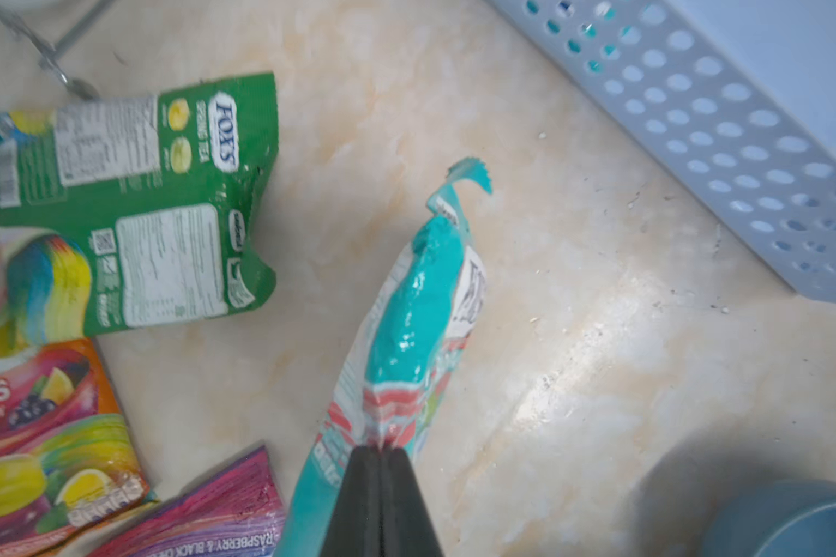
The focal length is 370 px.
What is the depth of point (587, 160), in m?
0.210
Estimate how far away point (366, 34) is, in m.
0.213
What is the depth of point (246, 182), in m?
0.205
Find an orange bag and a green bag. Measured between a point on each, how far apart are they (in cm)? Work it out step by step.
Orange bag: at (2, 428), depth ≈ 20.1 cm
Green bag: at (127, 208), depth ≈ 20.2 cm
Offset across the image ≈ 13.2 cm
Depth offset = 20.2 - 20.1 = 0.1 cm
Distance = √(offset across the image² + depth offset²) = √(13.2² + 0.1²) = 13.2 cm
